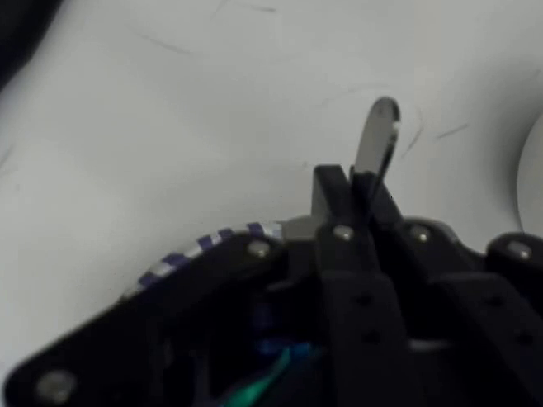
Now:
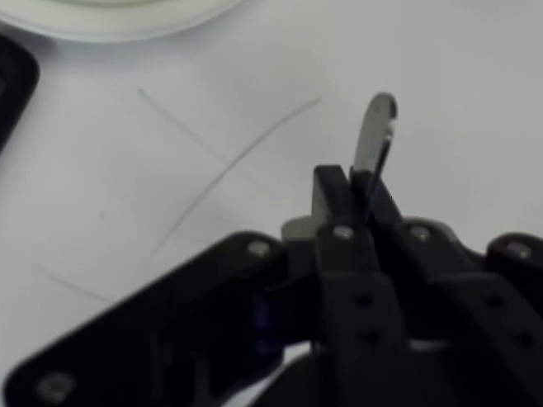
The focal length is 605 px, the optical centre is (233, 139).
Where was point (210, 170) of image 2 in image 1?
out of view
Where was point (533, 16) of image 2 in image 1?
out of view
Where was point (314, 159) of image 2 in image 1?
out of view
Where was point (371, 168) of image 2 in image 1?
on the gripper
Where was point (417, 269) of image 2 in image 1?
on the gripper
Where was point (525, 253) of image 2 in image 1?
on the gripper
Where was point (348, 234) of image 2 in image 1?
on the gripper
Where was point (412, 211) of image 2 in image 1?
out of view
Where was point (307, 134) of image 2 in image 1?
out of view
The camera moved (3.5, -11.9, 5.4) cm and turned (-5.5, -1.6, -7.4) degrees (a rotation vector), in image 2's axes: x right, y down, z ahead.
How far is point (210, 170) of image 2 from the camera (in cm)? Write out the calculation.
Match in image 1: out of view, so can't triangulate
Depth by eye: about 21.2 cm
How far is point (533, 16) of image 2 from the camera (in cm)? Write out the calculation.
Match in image 1: out of view, so can't triangulate
Depth by eye: about 24.2 cm
